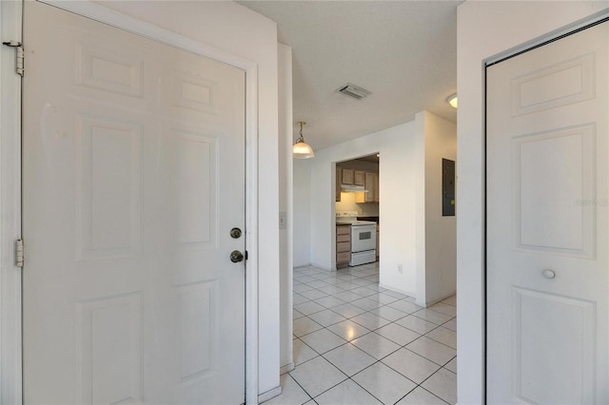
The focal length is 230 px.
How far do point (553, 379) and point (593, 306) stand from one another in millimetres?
402

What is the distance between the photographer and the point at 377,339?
226 centimetres

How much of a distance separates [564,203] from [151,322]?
6.71ft

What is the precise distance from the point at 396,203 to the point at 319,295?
1.79 m

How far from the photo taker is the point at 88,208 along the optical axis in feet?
3.34

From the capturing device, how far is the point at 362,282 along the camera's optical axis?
4.03m

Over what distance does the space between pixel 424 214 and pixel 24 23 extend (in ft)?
11.3

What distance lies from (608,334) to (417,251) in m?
2.16

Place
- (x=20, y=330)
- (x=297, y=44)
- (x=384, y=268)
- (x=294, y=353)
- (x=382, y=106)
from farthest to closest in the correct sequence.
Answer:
(x=384, y=268), (x=382, y=106), (x=294, y=353), (x=297, y=44), (x=20, y=330)

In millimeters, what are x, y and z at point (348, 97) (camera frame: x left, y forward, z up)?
(-480, 2543, 1141)

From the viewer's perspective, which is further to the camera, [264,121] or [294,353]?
[294,353]

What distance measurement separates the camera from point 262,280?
4.87 ft

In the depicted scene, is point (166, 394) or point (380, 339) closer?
point (166, 394)

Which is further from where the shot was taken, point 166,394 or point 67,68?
point 166,394

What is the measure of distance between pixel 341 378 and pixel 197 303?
1.22m

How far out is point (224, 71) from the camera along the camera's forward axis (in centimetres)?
138

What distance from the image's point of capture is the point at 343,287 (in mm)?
3783

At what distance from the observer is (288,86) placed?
179 centimetres

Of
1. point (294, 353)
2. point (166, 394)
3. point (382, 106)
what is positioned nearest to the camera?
point (166, 394)

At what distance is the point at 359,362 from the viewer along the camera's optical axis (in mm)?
1909

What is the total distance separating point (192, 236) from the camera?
4.19 ft

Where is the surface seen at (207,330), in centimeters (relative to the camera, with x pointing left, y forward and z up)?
(54, 131, -72)

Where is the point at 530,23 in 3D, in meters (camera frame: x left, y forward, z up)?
(-1.09, 1.13, 0.87)
